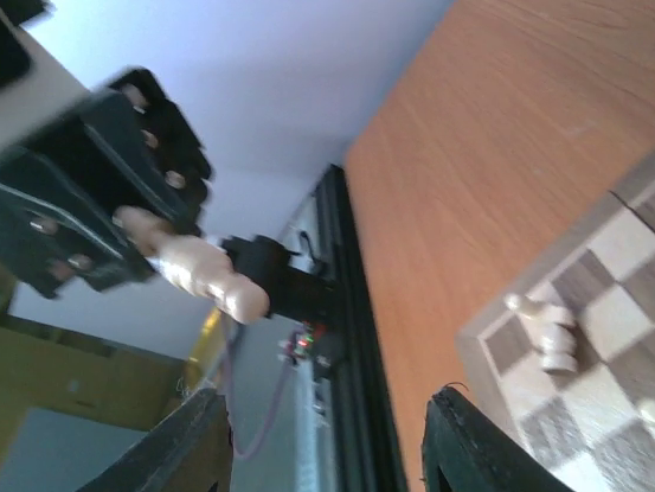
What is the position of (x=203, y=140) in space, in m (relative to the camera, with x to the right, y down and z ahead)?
(-0.211, -0.179, 0.785)

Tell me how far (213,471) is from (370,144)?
638 millimetres

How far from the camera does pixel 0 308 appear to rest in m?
2.55

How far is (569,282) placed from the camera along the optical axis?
0.888 ft

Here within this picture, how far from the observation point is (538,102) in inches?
15.47

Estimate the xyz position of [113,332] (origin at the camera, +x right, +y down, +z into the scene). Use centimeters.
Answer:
(-52.3, 21.1, 111.8)

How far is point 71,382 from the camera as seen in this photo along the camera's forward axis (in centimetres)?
253.8

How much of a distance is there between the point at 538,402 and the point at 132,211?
0.763 ft

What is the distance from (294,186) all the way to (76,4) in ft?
1.40

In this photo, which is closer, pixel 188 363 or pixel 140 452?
pixel 140 452

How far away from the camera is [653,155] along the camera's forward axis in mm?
254

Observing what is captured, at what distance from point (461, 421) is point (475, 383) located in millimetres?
251

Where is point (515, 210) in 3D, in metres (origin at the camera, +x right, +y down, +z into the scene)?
(0.149, -0.028, 0.368)

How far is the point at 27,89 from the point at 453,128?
1.346 feet

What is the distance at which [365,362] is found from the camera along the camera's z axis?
48.2 cm

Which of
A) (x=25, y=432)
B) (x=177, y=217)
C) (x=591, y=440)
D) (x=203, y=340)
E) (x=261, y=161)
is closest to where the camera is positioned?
(x=177, y=217)

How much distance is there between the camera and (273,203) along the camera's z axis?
872mm

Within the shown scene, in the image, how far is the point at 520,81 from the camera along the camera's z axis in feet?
1.40

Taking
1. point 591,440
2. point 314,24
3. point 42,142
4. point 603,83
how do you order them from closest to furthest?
point 42,142 < point 591,440 < point 603,83 < point 314,24

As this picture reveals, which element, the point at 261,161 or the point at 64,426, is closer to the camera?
the point at 261,161

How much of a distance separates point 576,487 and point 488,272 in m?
0.17

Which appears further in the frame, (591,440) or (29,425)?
(29,425)

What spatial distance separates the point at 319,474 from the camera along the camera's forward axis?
0.47m
